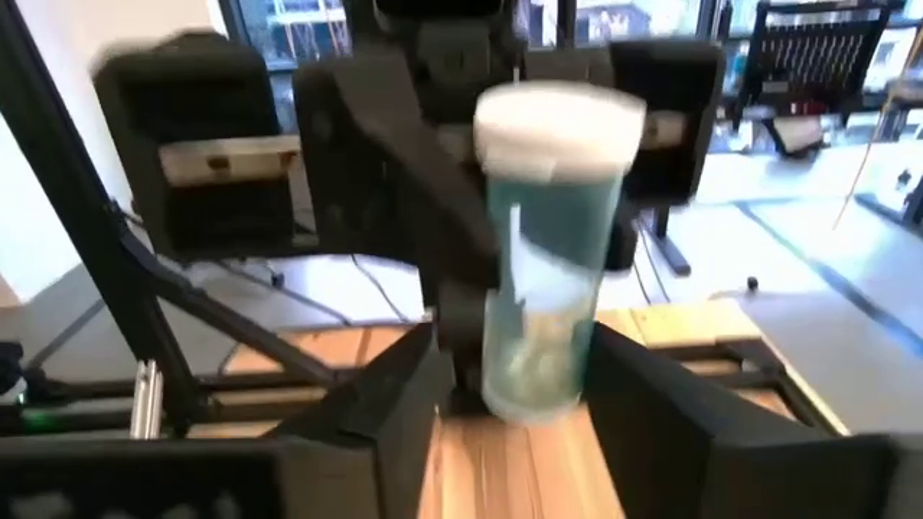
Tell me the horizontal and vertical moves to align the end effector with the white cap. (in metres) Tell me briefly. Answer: Move 0.005 m to the right and 0.048 m up to align with the white cap.
